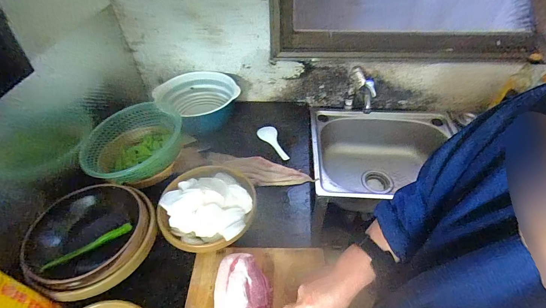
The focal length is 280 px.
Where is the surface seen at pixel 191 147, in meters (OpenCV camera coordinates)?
(-0.247, -0.019, 0.847)

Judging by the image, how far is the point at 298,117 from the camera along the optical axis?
1051 mm

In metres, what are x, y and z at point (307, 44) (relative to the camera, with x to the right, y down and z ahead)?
(0.118, -0.375, 0.958)

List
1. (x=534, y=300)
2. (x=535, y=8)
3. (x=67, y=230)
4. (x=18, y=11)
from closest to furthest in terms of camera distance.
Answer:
1. (x=534, y=300)
2. (x=67, y=230)
3. (x=18, y=11)
4. (x=535, y=8)

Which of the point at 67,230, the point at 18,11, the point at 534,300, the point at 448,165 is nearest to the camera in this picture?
the point at 534,300

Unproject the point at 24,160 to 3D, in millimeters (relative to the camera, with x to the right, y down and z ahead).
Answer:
(-603, 16, 673)

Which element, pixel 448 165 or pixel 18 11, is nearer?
pixel 448 165

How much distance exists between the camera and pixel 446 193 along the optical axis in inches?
13.19

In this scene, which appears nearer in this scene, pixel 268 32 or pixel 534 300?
pixel 534 300

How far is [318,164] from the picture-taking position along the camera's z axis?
875 millimetres

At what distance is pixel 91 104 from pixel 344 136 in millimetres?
864

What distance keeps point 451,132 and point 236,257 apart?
3.089 feet

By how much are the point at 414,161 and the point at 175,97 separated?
93.7 centimetres

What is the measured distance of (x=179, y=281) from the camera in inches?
24.10

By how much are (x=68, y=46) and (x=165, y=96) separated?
0.327 m

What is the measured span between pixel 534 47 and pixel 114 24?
1345 mm

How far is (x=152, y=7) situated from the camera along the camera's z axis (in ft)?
2.738

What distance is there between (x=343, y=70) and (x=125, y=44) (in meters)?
0.767

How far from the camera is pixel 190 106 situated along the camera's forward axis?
102.3 centimetres

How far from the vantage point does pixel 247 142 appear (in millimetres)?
924

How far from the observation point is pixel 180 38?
3.037ft

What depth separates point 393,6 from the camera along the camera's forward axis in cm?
140.1

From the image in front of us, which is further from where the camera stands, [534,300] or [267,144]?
[267,144]
